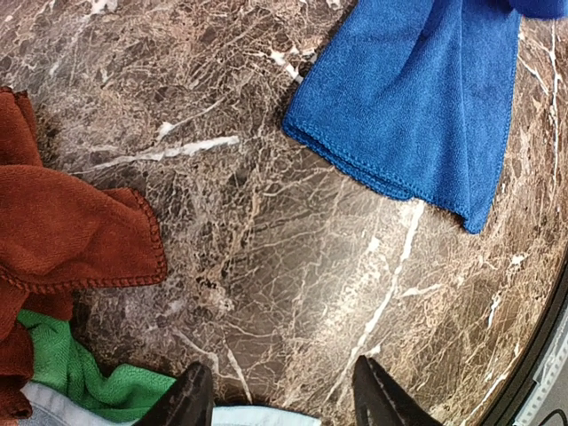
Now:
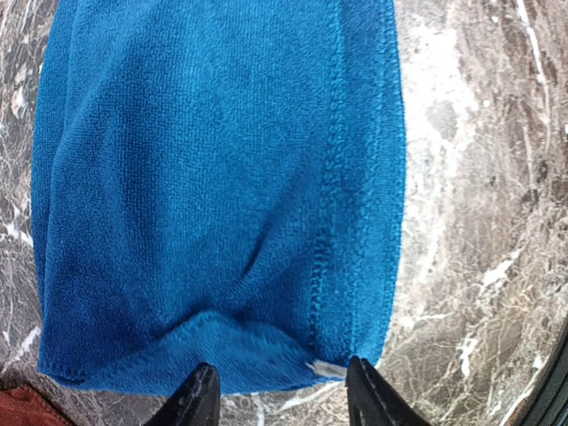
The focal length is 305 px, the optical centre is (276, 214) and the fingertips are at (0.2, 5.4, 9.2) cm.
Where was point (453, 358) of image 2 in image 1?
[488, 305]
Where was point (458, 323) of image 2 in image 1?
[497, 278]
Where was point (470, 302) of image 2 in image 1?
[505, 268]
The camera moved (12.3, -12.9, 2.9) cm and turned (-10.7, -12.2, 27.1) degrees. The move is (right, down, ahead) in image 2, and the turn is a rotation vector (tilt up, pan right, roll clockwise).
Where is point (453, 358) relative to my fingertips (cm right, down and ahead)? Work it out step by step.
Same point in image 1: (488, 305)
Lens distortion: too large to triangulate
Depth ≈ 12.8 cm
Right of the camera ≈ 9.3 cm
Down from the camera ≈ 7.6 cm
Offset = (right, down, depth) − fingertips = (9.3, 7.6, 12.8) − (0.2, 5.4, 9.2) = (9.1, 2.2, 3.6) cm
Between the fingers? no
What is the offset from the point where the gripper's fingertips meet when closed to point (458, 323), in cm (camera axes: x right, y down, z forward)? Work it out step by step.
Same point in image 1: (497, 278)
Lens distortion: too large to triangulate
Depth ≈ 12.4 cm
Right of the camera ≈ 8.9 cm
Down from the camera ≈ 5.3 cm
Offset = (right, down, depth) − fingertips = (8.9, 5.3, 12.4) − (0.2, 5.4, 9.2) = (8.7, -0.1, 3.2) cm
Between the fingers? no
